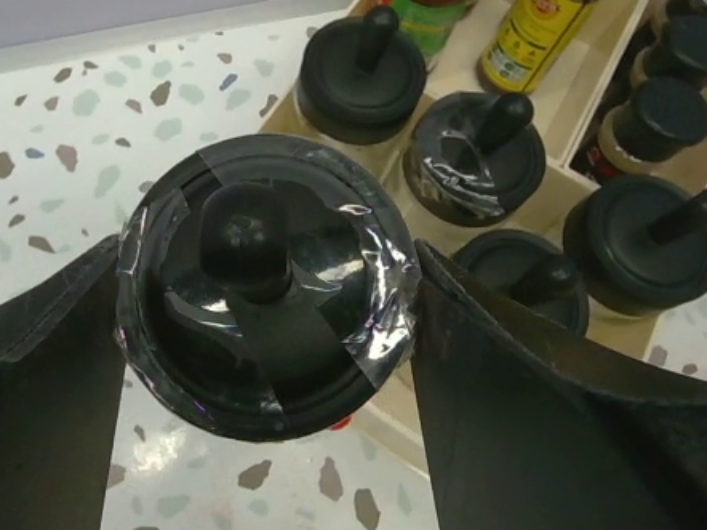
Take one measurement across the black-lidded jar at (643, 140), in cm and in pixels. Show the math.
Real size ~ 3.6 cm
Endpoints: (617, 107), (661, 162)
Size in pixels = sqrt((661 - 617)**2 + (162 - 107)**2) = 70 px
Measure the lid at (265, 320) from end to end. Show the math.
Real size ~ 6.1 cm
Endpoints: (258, 441), (276, 134)
Size in pixels = sqrt((276 - 258)**2 + (441 - 134)**2) = 308 px
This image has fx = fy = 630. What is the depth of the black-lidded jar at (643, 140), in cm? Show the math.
Distance from the camera = focal length * real size / size in pixels = 630 * 3.6 / 70 = 32.4 cm
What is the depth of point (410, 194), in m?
0.306
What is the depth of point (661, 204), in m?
0.284
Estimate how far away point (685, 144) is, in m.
0.310
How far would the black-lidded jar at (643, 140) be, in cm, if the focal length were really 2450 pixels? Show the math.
Distance from the camera = focal length * real size / size in pixels = 2450 * 3.6 / 70 = 126.0 cm
